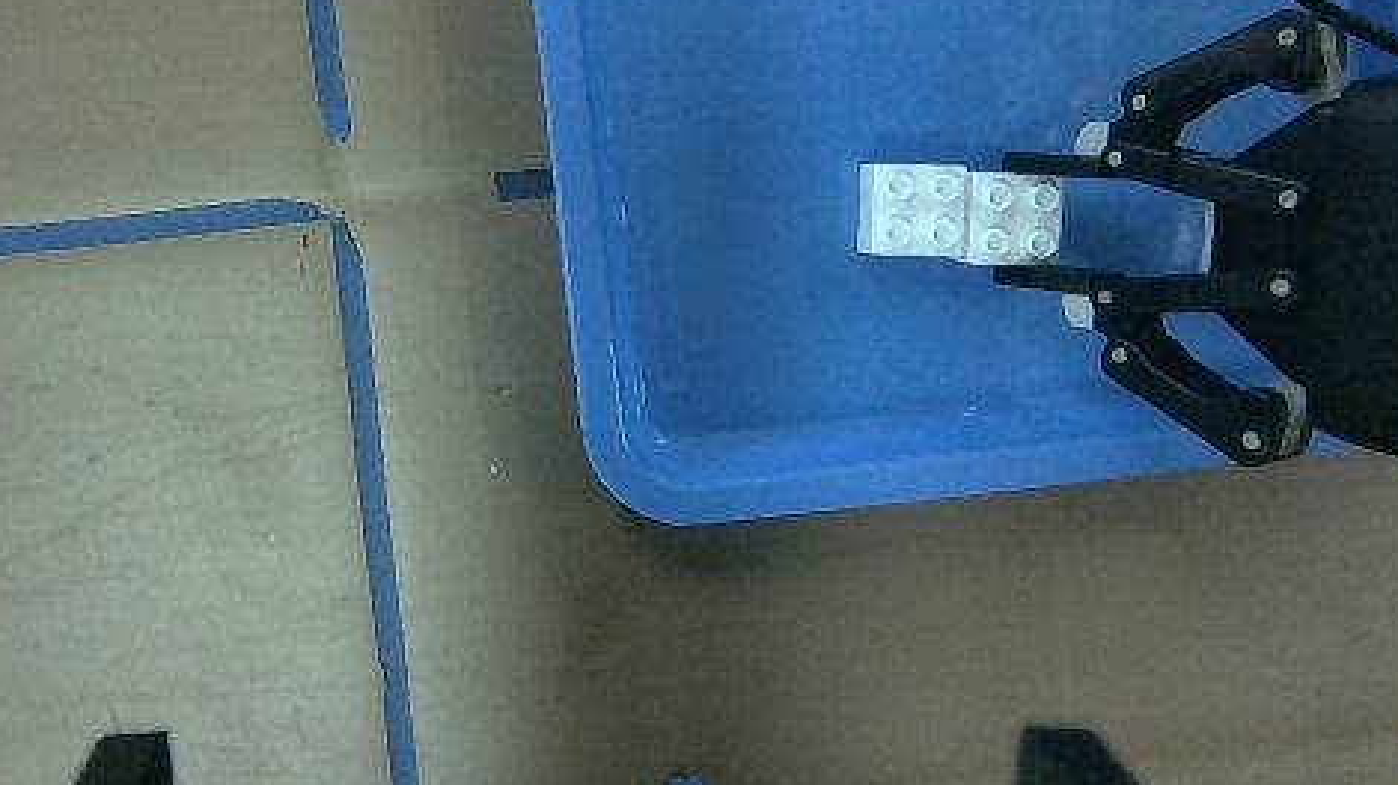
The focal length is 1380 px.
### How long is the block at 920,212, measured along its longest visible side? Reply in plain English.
6.9 centimetres.

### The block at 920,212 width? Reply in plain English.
3.3 centimetres wide.

